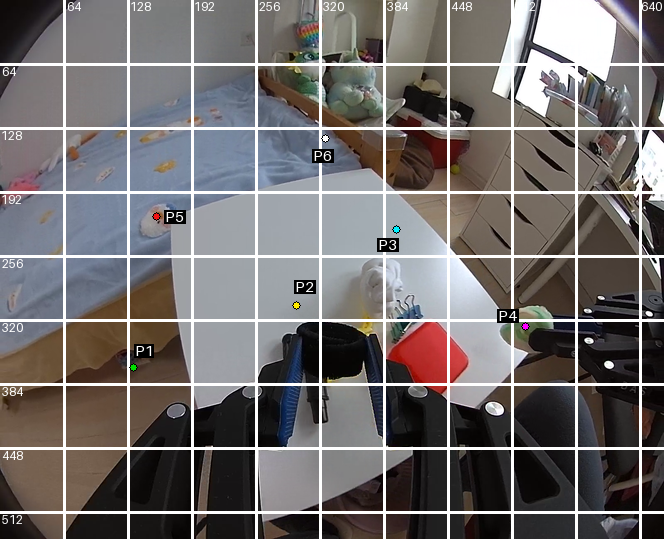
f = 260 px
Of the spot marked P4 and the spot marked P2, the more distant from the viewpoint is the spot marked P2.
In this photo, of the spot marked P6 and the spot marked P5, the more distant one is the spot marked P6.
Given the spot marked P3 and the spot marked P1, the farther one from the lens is the spot marked P1.
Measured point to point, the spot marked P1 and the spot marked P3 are 85.4 cm apart.
